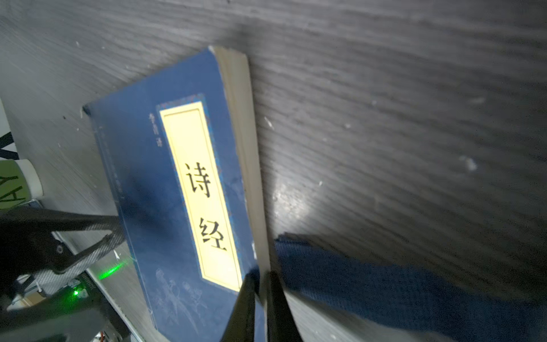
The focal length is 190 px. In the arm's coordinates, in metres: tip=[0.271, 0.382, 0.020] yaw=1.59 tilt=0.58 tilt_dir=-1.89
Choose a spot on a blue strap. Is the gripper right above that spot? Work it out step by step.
Blue strap: at (385, 290)
Where the gripper would land: (271, 275)
Gap right in the picture ≈ 0.048 m
Gap up in the picture ≈ 0.018 m (as if seen from straight overhead; perspective puts the point's pixel below the landing spot)
Picture right, in the arm's axes = (cos(yaw), sin(yaw)) = (cos(1.59), sin(1.59)) = (-0.019, 1.000)
Picture up, in the arm's axes = (-sin(yaw), cos(yaw)) = (-1.000, -0.019)
Move = gap right × picture right + gap up × picture up = 0.048 × (-0.019, 1.000) + 0.018 × (-1.000, -0.019) = (-0.019, 0.048) m
Goal = tip + move = (0.271, 0.382) + (-0.019, 0.048) = (0.252, 0.430) m
Length of the move = √((-0.019)² + 0.048²) = 0.052 m
Lined up (within 0.02 m)? 0.052 ≥ 0.02, so no
